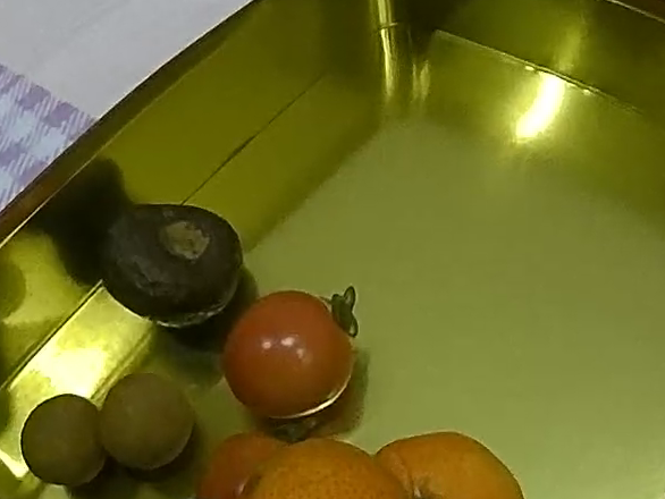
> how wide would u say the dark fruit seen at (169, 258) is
Probably around 3.7cm.
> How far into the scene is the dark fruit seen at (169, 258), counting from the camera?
18.3cm.
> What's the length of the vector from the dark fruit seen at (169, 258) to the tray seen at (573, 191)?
roughly 12.5cm
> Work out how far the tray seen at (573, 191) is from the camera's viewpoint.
Estimated at 20.6cm.
